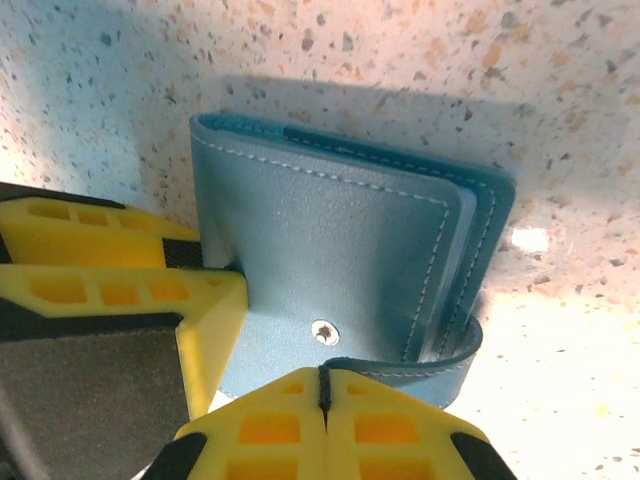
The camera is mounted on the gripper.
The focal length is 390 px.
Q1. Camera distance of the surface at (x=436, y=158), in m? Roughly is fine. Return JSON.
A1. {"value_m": 0.09}

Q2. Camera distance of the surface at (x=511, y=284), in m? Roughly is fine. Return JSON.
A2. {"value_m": 0.10}

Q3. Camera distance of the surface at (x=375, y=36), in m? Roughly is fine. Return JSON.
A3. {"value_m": 0.08}

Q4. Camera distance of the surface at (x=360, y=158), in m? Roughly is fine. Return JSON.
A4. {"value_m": 0.10}

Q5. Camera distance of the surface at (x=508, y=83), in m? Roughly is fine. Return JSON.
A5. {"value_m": 0.08}

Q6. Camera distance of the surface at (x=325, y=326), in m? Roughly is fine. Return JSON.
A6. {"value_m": 0.11}

